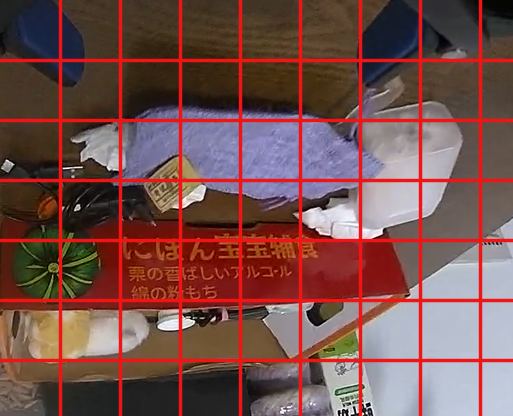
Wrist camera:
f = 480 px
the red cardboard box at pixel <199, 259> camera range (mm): 332
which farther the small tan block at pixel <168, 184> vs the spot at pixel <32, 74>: small tan block at pixel <168, 184>
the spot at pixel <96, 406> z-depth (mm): 500
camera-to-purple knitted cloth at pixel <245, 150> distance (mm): 264
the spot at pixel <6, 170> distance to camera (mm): 244
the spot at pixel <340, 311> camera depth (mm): 471
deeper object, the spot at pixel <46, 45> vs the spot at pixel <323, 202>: spot at pixel <323, 202>
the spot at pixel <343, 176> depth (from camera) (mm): 277
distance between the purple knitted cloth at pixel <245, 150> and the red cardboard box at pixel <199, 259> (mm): 102
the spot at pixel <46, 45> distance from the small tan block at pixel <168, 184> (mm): 177
